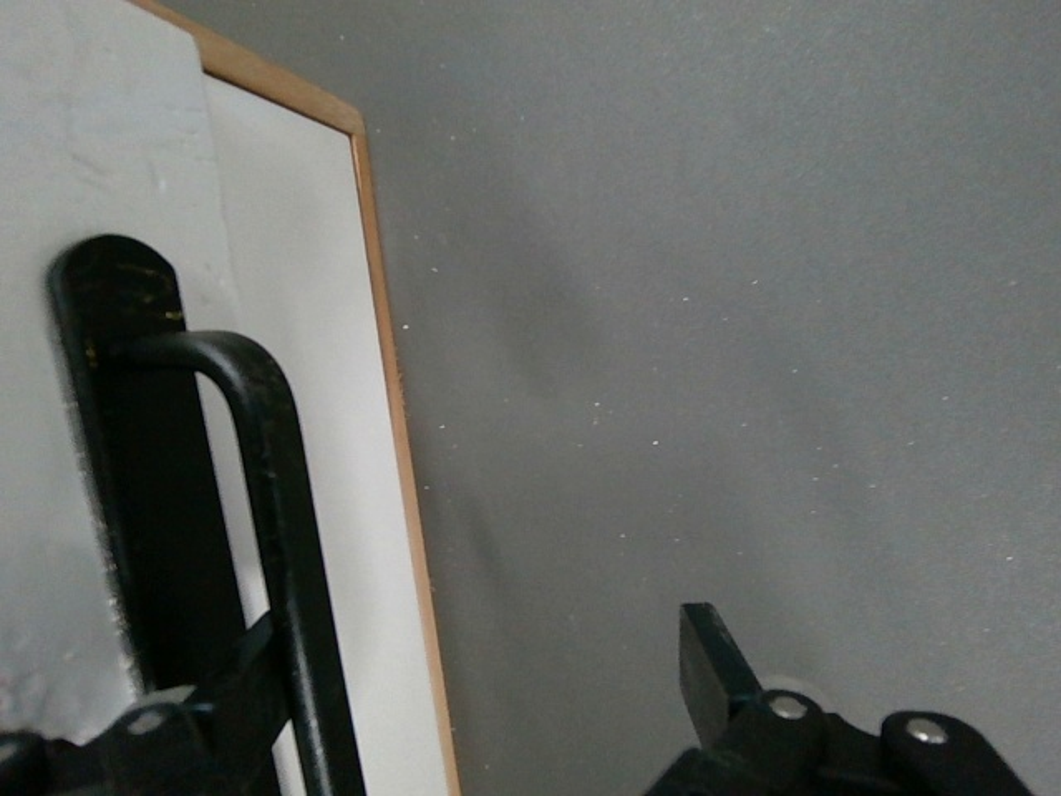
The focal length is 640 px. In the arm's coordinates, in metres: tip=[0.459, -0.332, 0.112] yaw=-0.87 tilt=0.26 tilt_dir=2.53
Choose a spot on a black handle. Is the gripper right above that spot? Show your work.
Black handle: at (264, 463)
Going straight down, the gripper lands at: (583, 502)
Error right in the image ≈ -0.029 m
Error up in the image ≈ 0.059 m
Image right, in the arm's axes = (cos(yaw), sin(yaw)) = (cos(-0.87), sin(-0.87)) = (0.645, -0.764)
Image up, in the arm's axes = (-sin(yaw), cos(yaw)) = (0.764, 0.645)
Move = error right · image right + error up · image up = -0.029 · (0.645, -0.764) + 0.059 · (0.764, 0.645) = (0.026, 0.060) m
New position = tip + move = (0.459, -0.332) + (0.026, 0.060) = (0.485, -0.272) m
Length of the move = √(0.026² + 0.060²) = 0.065 m
Lined up (within 0.02 m)? 0.065 ≥ 0.02, so no
